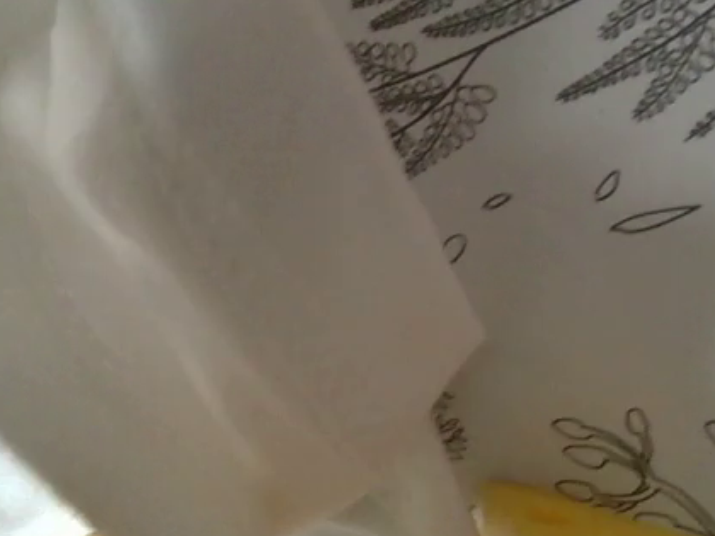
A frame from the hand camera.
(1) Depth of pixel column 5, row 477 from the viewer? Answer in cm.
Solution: 13 centimetres
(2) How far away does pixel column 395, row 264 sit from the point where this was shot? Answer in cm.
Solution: 9 centimetres
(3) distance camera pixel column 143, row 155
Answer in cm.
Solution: 9 centimetres
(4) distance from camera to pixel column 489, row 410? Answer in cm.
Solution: 9 centimetres
